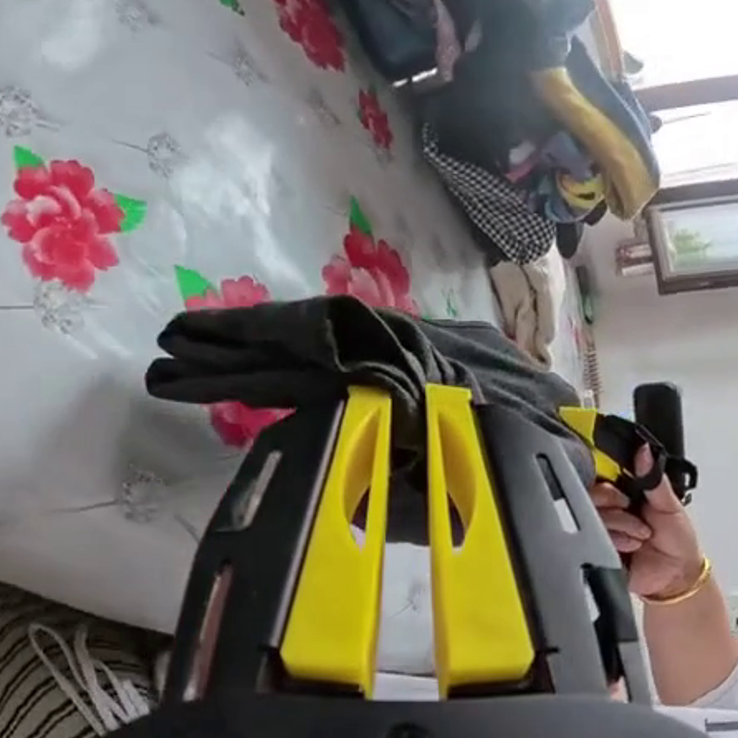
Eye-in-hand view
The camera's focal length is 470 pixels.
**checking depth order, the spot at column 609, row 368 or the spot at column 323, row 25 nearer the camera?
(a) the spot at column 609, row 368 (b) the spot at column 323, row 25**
(b)

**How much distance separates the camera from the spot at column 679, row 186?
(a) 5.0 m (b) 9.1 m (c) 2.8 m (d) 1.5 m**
(c)

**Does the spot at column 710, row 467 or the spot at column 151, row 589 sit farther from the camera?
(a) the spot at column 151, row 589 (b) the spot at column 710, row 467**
(b)

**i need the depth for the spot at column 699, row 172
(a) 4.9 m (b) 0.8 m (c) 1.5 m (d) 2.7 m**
(d)

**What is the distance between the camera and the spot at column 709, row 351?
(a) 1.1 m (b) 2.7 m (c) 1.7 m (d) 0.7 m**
(b)

